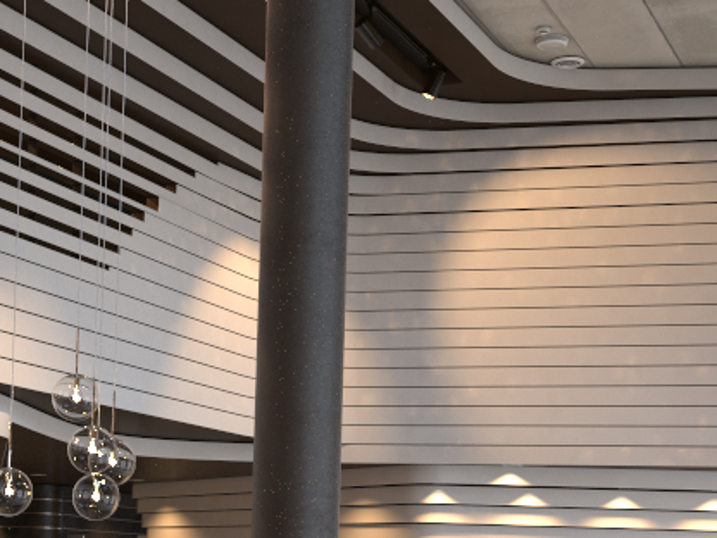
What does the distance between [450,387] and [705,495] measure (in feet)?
8.52

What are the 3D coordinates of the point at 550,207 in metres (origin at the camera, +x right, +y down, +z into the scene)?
(1.72, -0.52, 14.55)

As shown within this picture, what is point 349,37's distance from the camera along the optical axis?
22.4 feet

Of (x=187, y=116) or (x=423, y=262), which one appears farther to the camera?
(x=423, y=262)

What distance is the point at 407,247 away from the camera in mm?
14680

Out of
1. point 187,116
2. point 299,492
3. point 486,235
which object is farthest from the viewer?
point 486,235

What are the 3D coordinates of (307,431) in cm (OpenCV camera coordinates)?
(-21, 67, 638)

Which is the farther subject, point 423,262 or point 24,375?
point 423,262

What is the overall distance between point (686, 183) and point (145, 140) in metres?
5.02

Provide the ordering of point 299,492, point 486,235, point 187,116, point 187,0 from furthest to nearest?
point 486,235, point 187,116, point 187,0, point 299,492

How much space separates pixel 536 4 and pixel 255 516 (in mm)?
7263

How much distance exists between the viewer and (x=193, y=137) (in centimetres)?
1293

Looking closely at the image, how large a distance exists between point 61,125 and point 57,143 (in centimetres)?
15

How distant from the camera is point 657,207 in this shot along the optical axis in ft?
47.2

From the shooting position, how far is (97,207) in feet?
38.2

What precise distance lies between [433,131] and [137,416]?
13.6 ft

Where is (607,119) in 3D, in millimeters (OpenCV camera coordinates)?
(2173, -1270, 14430)

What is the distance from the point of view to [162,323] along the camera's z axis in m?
12.5

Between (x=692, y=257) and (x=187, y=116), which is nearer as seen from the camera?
(x=187, y=116)

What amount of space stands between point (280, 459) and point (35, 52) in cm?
544

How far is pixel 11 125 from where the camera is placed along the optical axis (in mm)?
10708

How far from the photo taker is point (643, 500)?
14599 millimetres

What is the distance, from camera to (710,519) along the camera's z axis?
48.2ft
